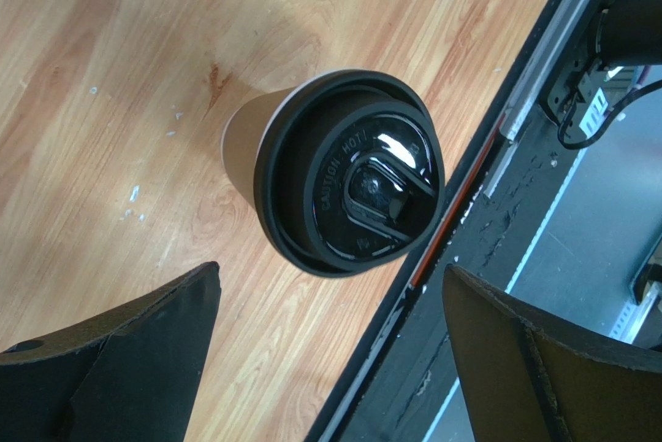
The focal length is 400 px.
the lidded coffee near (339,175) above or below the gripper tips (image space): Above.
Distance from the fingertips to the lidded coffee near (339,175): 3.8 centimeters.
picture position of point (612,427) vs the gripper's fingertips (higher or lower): Lower.
